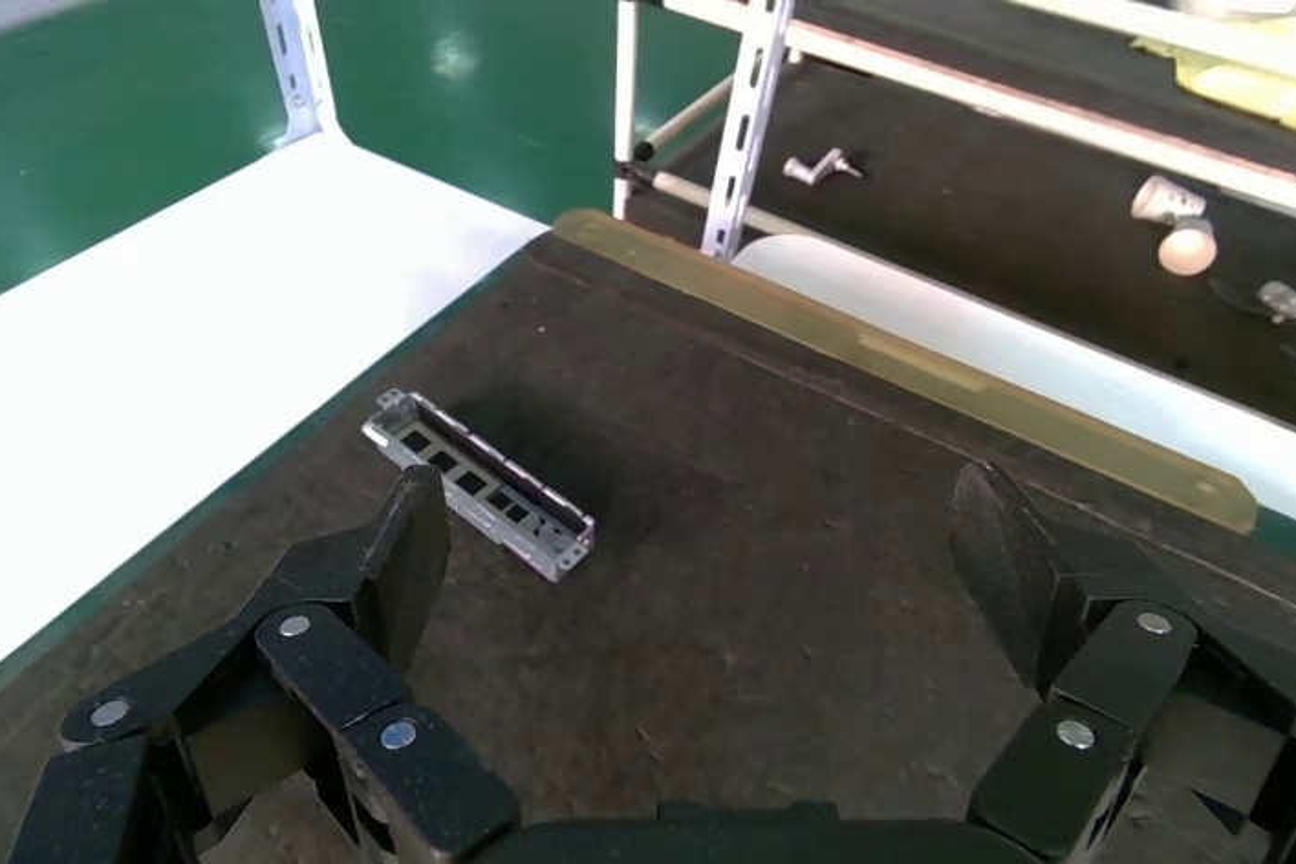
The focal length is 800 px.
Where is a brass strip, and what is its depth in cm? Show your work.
Location: (899, 367)
Edges: (566, 215), (1256, 514)
Apparent size = sqrt((1256 - 566)^2 + (514 - 215)^2) = 752 px
Actual size: about 43.9 cm
Depth = focal length * actual size / apparent size = 800 * 43.9 / 752 = 46.7 cm
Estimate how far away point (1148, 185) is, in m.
1.398
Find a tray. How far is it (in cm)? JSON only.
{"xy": [487, 496], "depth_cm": 38.2}
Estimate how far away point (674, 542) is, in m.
0.379
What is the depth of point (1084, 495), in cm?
42.0
